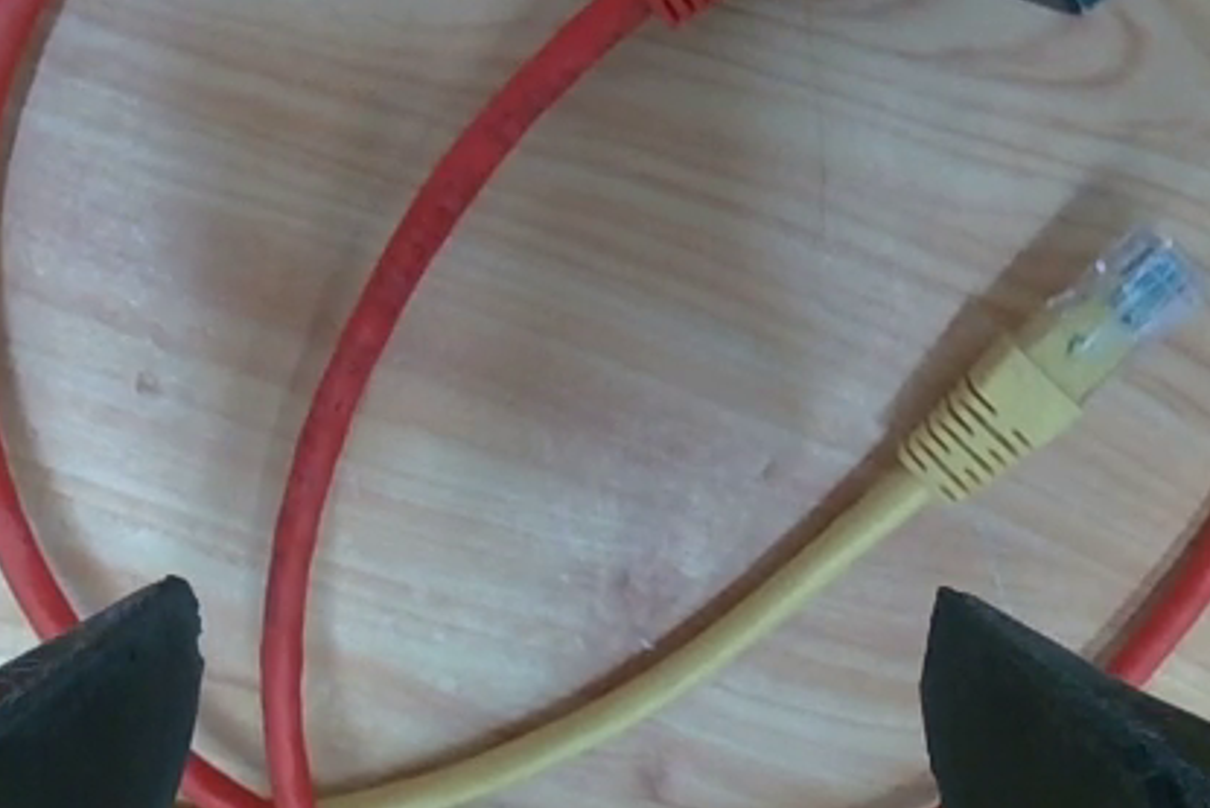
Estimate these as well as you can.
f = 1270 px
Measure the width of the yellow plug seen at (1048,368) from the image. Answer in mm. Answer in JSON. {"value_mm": 12}
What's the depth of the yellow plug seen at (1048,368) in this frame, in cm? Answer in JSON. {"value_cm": 16.5}
